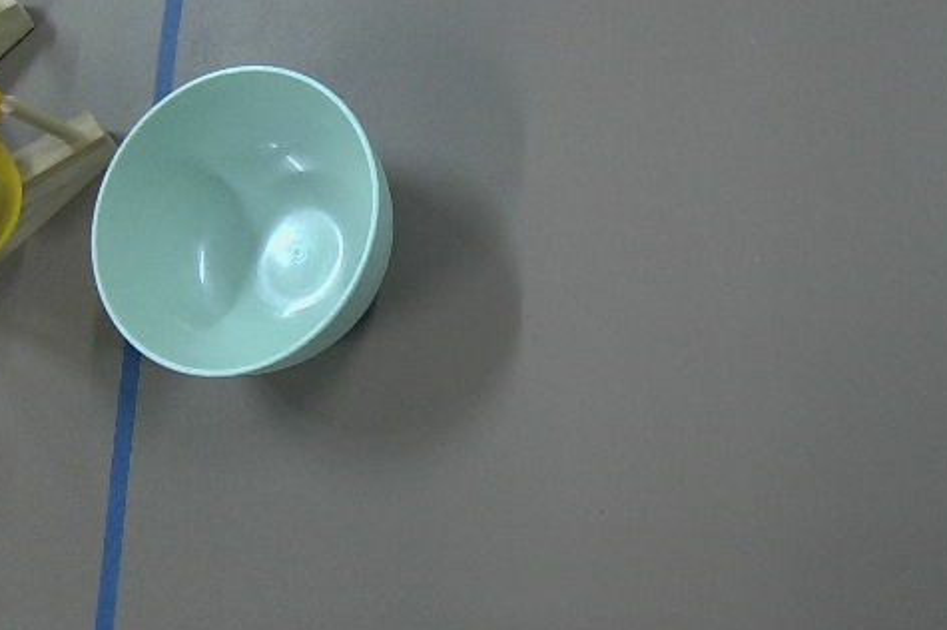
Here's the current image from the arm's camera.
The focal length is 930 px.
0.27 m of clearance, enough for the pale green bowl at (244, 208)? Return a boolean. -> true
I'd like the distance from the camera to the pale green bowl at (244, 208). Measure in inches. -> About 17.4 in.
